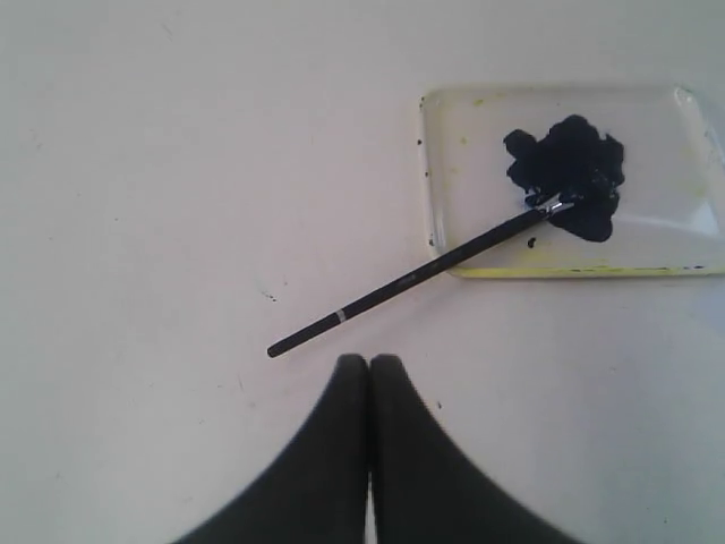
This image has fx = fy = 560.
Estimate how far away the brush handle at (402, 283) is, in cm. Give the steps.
Physical size ≈ 24.6 cm
Opposite edges: (268, 352), (546, 210)
Size in the image = sqrt((546 - 268)^2 + (352 - 210)^2) = 312 px
Distance = focal length * physical size / size in the image = 560 * 24.6 / 312 = 44.2 cm
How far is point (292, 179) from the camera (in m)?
0.48
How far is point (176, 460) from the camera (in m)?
0.37
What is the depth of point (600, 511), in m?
0.36
